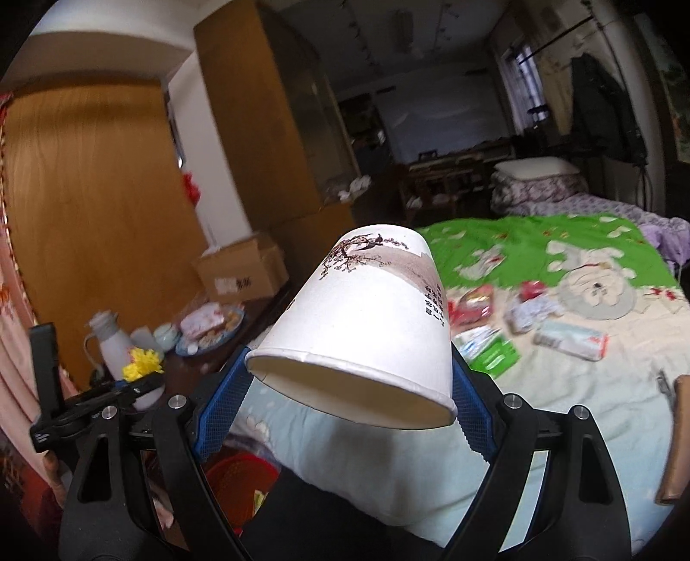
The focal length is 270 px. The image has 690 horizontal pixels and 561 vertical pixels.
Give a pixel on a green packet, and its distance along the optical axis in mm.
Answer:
(494, 351), 277 mm

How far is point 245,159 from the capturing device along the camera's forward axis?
114.5 cm

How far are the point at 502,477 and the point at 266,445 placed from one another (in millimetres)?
376

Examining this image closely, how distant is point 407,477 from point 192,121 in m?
1.649

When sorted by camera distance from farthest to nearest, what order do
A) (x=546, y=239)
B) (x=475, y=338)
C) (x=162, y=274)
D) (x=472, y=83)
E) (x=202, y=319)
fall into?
(x=472, y=83), (x=162, y=274), (x=202, y=319), (x=546, y=239), (x=475, y=338)

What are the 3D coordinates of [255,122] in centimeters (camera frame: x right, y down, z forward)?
(-42.8, -72.5, 105.3)

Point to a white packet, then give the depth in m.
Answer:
(569,338), 0.245 m

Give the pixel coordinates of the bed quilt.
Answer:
(561, 406)

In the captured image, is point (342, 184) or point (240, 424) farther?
point (342, 184)

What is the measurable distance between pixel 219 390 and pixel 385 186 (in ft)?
7.002

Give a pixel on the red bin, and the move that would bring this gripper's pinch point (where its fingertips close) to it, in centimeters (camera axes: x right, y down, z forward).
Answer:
(241, 472), offset (-24.6, 42.6, 33.2)

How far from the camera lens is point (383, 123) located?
3.569 metres

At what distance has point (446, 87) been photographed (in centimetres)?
304.0

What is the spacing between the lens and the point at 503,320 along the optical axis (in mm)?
361

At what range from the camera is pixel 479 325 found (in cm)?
36.4

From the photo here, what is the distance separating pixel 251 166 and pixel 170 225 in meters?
0.505

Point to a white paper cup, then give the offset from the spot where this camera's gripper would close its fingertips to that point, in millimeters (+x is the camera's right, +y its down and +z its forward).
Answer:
(371, 319), offset (7, -23, -48)

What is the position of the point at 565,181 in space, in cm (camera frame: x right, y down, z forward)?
(169.3, -73.1, 142.5)

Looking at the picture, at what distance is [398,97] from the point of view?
3.330 metres

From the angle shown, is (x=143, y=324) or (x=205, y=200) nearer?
(x=143, y=324)

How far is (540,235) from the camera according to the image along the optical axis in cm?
55.0

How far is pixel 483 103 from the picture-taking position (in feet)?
9.729
